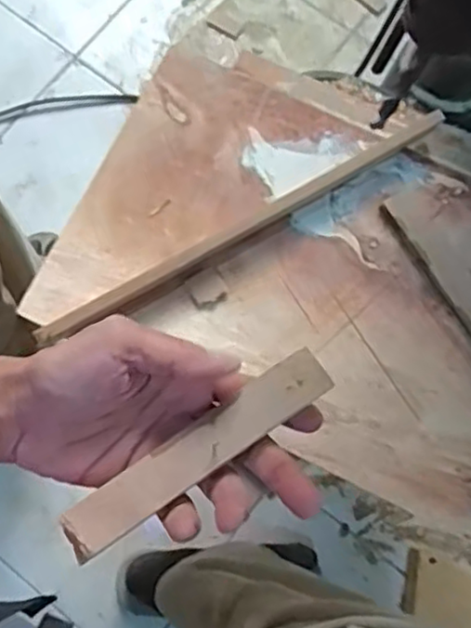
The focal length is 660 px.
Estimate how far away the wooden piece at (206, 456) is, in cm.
30.9
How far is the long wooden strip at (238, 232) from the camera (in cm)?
46.6
